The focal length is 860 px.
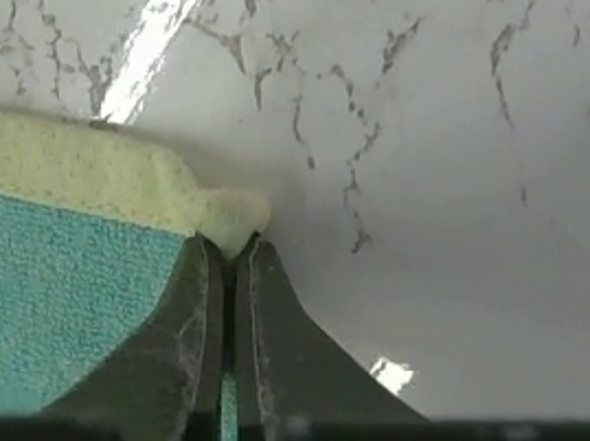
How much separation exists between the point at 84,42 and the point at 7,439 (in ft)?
0.411

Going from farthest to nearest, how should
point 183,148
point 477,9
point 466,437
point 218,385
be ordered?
1. point 183,148
2. point 477,9
3. point 218,385
4. point 466,437

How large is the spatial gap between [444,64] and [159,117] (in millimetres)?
51

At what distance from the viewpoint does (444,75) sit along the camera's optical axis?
135mm

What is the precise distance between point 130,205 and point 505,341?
0.069 metres

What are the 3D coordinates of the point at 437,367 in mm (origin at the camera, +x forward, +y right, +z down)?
(151, 24, 25)

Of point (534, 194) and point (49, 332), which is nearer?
point (534, 194)

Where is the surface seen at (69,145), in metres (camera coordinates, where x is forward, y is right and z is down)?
(0.155, -0.041, -0.014)

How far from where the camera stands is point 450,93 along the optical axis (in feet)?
0.444

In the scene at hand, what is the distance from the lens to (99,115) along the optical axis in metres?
0.154

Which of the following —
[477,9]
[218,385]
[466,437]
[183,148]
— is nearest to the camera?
[466,437]

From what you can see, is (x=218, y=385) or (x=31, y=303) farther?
(x=31, y=303)

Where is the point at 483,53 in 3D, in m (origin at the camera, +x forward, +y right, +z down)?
(0.132, 0.029, -0.026)

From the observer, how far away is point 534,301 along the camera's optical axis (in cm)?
14.3

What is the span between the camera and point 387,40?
0.135m

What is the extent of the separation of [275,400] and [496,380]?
7.5cm

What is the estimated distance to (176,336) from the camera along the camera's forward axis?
10.1cm

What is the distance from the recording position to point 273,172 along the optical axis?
0.485 feet

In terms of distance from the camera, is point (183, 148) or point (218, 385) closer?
point (218, 385)

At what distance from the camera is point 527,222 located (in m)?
0.139

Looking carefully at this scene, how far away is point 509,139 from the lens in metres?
0.135

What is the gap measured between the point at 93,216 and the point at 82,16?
37 millimetres

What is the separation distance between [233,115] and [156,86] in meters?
0.015
